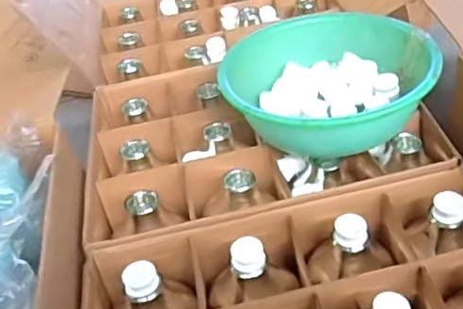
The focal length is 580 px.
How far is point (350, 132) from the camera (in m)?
0.931
